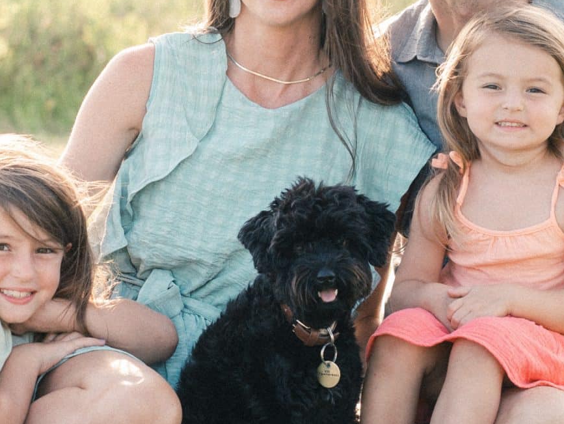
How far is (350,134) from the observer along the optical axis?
12.8ft

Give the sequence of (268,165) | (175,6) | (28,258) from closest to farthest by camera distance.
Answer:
1. (28,258)
2. (268,165)
3. (175,6)

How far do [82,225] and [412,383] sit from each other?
1001 mm

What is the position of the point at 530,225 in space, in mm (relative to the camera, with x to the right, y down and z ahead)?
(687, 37, 3589)

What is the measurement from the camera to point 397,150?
394 cm

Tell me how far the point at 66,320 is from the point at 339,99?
111 centimetres

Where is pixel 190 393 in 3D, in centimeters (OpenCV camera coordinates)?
(-25, 50, 355)

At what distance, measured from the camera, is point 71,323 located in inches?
136

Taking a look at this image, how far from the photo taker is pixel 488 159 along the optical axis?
3749mm

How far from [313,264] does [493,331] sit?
58 cm

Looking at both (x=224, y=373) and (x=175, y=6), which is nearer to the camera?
(x=224, y=373)

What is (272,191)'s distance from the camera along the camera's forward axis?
3.86 metres

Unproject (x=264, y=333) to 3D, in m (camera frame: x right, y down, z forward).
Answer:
(-0.05, 0.32, 3.37)

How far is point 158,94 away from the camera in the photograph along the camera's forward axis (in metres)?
3.90

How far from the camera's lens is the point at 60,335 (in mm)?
3470

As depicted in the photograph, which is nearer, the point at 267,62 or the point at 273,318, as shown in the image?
the point at 273,318

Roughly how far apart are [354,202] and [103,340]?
0.82m

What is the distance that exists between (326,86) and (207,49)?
391 millimetres

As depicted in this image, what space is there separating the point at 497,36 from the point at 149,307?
4.17ft

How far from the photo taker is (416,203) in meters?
3.79

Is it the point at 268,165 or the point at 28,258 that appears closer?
the point at 28,258

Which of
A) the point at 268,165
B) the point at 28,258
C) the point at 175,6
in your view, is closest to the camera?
the point at 28,258

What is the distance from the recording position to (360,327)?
3.91 m
